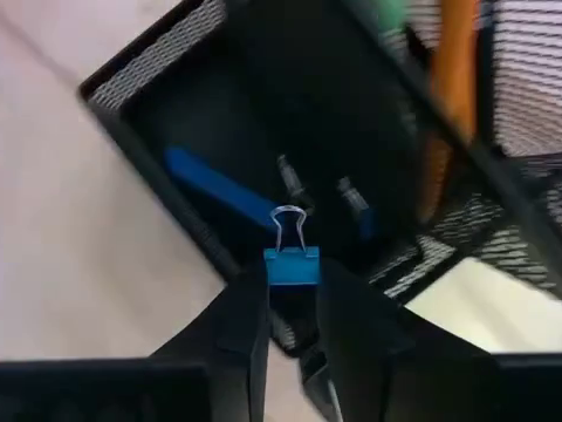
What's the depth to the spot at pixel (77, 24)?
about 14.4 centimeters
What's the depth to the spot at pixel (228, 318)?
about 6.9 centimeters
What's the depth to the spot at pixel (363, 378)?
about 7.3 centimeters
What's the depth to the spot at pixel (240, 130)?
about 14.6 centimeters
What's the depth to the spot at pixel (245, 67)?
about 14.4 centimeters
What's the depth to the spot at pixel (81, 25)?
about 14.4 centimeters
